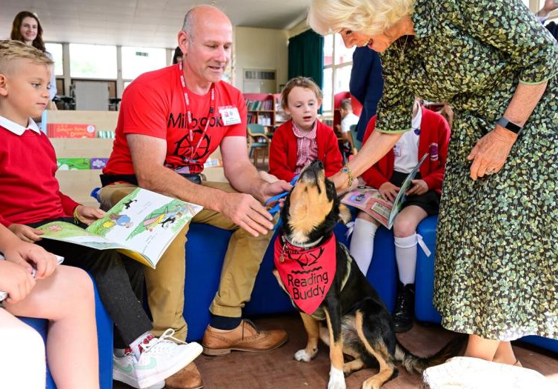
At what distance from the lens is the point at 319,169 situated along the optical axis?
1701mm

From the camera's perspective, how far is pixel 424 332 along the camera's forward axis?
7.27ft

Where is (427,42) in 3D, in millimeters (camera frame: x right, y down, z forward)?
(411, -422, 1314)

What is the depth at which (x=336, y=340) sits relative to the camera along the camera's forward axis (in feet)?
5.64

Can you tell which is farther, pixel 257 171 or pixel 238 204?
pixel 257 171

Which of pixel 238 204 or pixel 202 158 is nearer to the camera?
pixel 238 204

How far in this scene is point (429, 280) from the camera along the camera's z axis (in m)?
2.19

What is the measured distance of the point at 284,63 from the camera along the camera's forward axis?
13633 mm

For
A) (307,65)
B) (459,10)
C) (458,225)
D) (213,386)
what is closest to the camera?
(459,10)

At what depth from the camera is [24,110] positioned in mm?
1495

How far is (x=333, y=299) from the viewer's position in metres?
1.72

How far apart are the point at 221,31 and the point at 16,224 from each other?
109cm

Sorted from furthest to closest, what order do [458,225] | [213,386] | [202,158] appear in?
[202,158] > [213,386] > [458,225]

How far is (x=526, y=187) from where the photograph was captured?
1.32m

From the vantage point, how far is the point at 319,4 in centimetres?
133

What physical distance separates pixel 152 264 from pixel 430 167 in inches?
66.6

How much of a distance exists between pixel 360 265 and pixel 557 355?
87 centimetres

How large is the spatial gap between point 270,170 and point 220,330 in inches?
49.5

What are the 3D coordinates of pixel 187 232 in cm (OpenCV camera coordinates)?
(-37, 15, 195)

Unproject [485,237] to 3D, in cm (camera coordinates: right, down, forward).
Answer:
(58, 12, 136)

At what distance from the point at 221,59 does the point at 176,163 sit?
0.47 meters

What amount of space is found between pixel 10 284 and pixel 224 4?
10.6m

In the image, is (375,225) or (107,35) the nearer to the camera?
(375,225)
